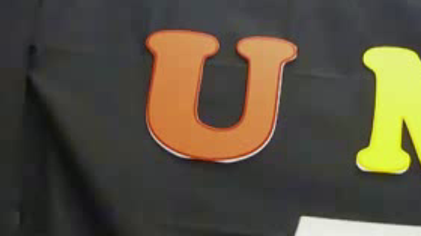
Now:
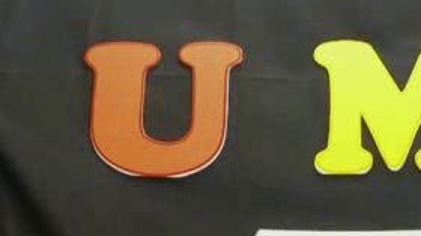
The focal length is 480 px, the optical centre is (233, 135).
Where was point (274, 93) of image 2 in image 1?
[323, 91]
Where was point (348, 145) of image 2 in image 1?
[388, 145]
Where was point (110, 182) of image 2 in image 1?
[161, 163]
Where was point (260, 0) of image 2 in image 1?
[316, 2]
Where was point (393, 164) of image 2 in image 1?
out of view
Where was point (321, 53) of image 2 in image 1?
[369, 57]
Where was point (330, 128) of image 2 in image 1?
[373, 128]
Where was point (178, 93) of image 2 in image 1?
[233, 84]
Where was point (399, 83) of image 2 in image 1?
out of view
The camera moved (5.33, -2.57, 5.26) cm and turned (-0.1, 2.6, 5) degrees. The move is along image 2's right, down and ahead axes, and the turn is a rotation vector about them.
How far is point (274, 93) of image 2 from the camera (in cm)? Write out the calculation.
In image 1: (323, 91)
Lens distortion: too large to triangulate
Depth: about 90.1 cm
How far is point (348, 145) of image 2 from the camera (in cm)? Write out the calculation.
In image 1: (388, 145)
Lens distortion: too large to triangulate
Depth: about 87.9 cm
